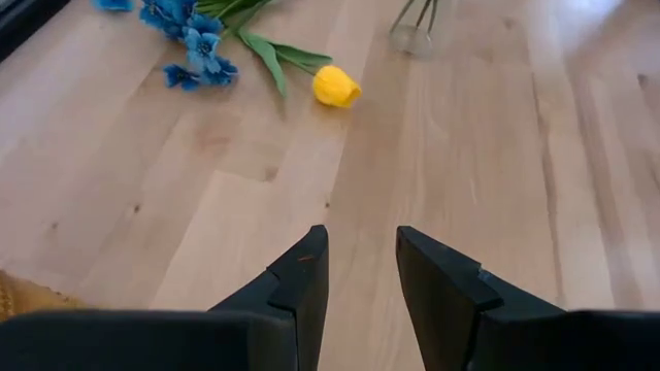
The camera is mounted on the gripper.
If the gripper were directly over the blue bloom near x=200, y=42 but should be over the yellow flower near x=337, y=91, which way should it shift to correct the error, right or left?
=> right
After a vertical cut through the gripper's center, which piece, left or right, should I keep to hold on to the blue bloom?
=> left
